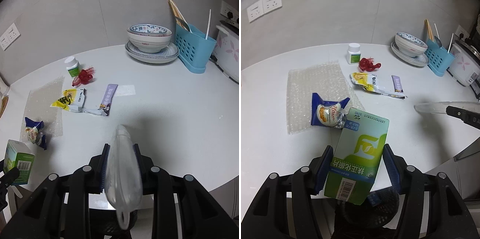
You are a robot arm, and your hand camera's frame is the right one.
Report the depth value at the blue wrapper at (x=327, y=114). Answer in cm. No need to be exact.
20 cm.
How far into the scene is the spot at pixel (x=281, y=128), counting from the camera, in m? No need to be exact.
0.22 m.
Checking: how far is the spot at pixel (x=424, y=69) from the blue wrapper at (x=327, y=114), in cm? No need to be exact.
46 cm.
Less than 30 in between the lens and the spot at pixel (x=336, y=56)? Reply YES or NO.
YES.
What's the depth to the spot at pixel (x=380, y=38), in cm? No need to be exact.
42 cm.
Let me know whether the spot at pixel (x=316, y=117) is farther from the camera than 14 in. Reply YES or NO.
NO.
